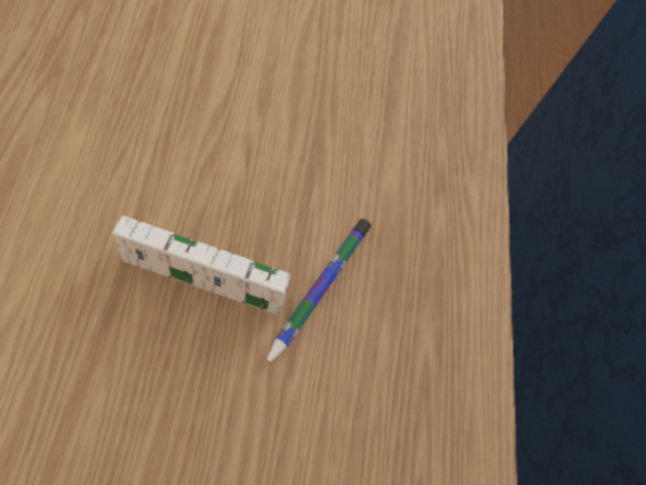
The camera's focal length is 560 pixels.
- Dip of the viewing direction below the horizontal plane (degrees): 63
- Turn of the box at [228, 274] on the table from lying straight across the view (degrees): 17
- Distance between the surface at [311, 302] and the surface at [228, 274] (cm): 6.1
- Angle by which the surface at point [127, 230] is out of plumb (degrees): 89
